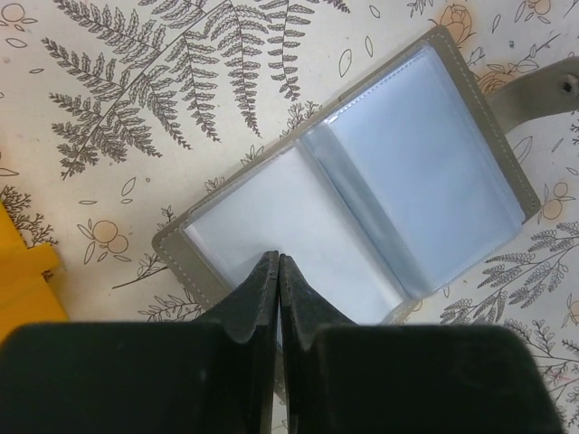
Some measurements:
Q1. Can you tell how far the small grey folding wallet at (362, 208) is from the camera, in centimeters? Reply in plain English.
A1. The distance from the camera to the small grey folding wallet at (362, 208) comes out to 15.9 centimeters.

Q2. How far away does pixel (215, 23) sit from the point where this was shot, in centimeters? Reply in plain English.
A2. Pixel (215, 23) is at a depth of 14.8 centimeters.

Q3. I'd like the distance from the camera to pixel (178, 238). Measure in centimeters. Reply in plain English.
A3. Along the camera's viewing axis, pixel (178, 238) is 15.7 centimeters out.

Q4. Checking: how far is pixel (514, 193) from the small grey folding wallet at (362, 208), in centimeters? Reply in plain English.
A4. The segment joining pixel (514, 193) and the small grey folding wallet at (362, 208) has a length of 8.2 centimeters.

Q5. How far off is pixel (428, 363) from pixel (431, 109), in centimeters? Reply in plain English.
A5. The direct distance between pixel (431, 109) and pixel (428, 363) works out to 14.8 centimeters.

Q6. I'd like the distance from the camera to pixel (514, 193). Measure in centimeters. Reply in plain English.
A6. From the look of it, pixel (514, 193) is 17.6 centimeters from the camera.

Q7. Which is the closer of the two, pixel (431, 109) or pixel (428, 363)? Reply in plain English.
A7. Of pixel (431, 109) and pixel (428, 363), the one in front from the camera's view is pixel (428, 363).

